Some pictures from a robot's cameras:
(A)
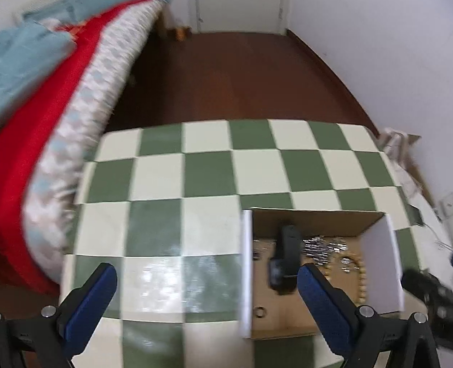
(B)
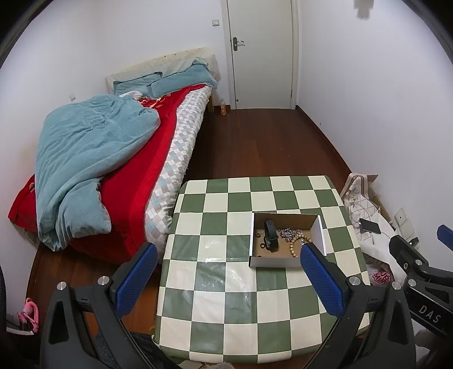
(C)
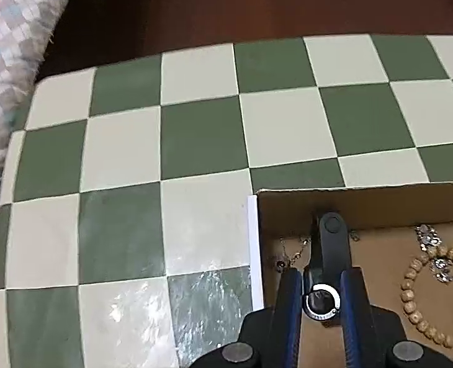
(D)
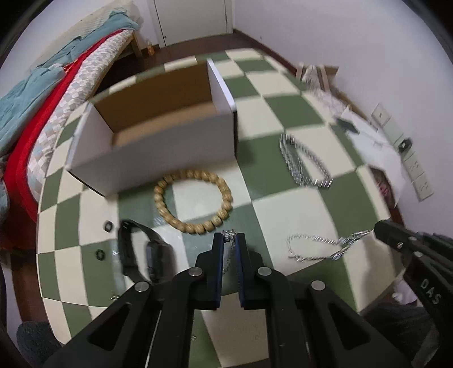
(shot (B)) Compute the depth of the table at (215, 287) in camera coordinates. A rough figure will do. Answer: 37cm.
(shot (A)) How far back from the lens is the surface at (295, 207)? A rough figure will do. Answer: Roughly 29cm from the viewpoint.
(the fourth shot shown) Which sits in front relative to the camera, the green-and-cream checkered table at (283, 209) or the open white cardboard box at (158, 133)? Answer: The open white cardboard box is the nearer one.
